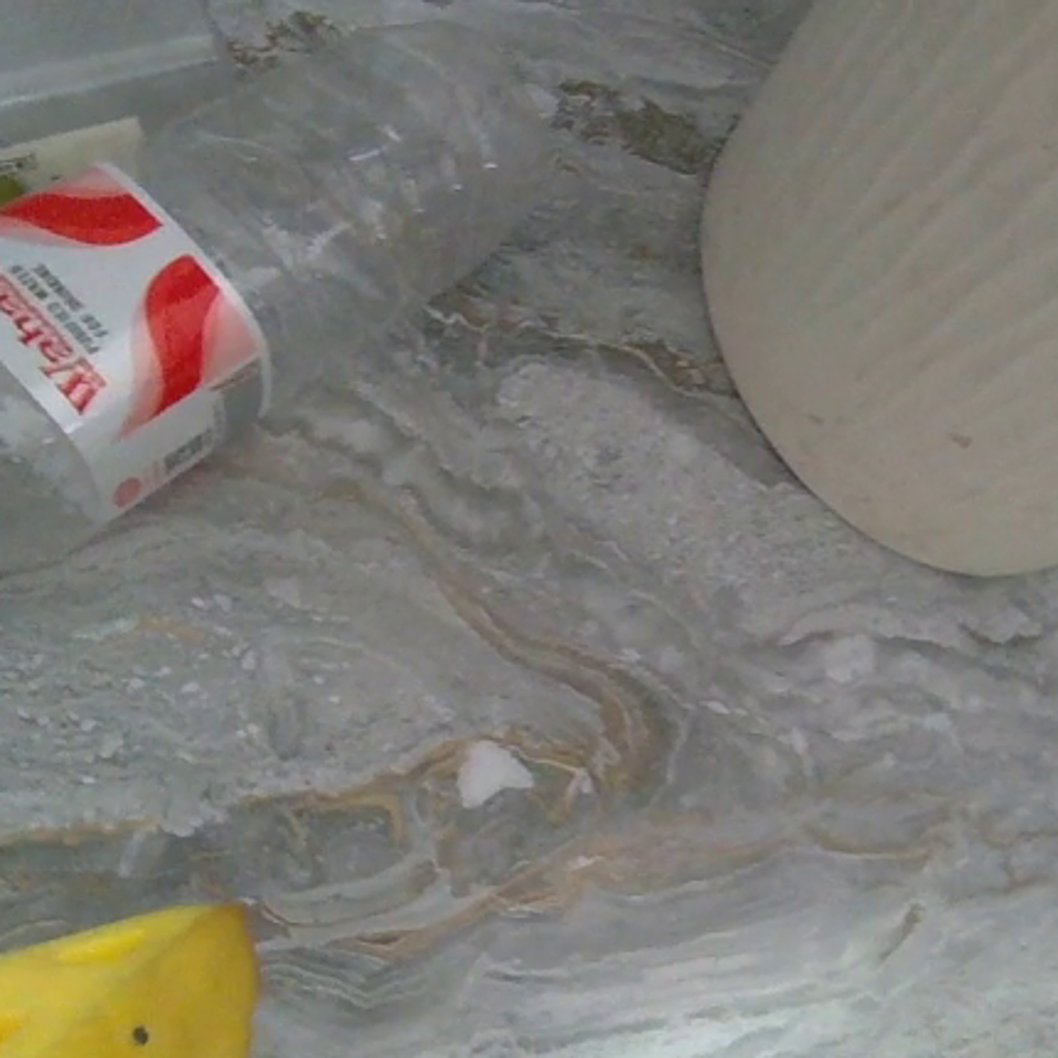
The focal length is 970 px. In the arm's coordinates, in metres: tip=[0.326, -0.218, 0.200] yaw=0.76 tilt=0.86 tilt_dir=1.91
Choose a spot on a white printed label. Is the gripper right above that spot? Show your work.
White printed label: at (77, 284)
Spot straight below the gripper: (370, 925)
Offset right in the picture ≈ -0.082 m
Offset up in the picture ≈ 0.129 m
Picture right, in the arm's axes = (cos(yaw), sin(yaw)) = (cos(0.76), sin(0.76)) = (0.725, 0.689)
Picture up, in the arm's axes = (-sin(yaw), cos(yaw)) = (-0.689, 0.725)
Move = offset right × picture right + offset up × picture up = -0.082 × (0.725, 0.689) + 0.129 × (-0.689, 0.725) = (-0.148, 0.037) m
New position = tip + move = (0.326, -0.218) + (-0.148, 0.037) = (0.178, -0.181) m
Distance to move = √((-0.148)² + 0.037²) = 0.153 m
Lined up (within 0.02 m)? 0.153 ≥ 0.02, so no
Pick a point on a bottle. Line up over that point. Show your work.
Bottle: at (65, 350)
Spot straight below the gripper: (370, 925)
Offset right in the picture ≈ -0.081 m
Offset up in the picture ≈ 0.113 m
Picture right, in the arm's axes = (cos(yaw), sin(yaw)) = (cos(0.76), sin(0.76)) = (0.725, 0.689)
Picture up, in the arm's axes = (-sin(yaw), cos(yaw)) = (-0.689, 0.725)
Move = offset right × picture right + offset up × picture up = -0.081 × (0.725, 0.689) + 0.113 × (-0.689, 0.725) = (-0.137, 0.026) m
New position = tip + move = (0.326, -0.218) + (-0.137, 0.026) = (0.189, -0.192) m
Distance to move = √((-0.137)² + 0.026²) = 0.139 m
Lined up to begin with (within 0.02 m)? 0.139 ≥ 0.02, so no
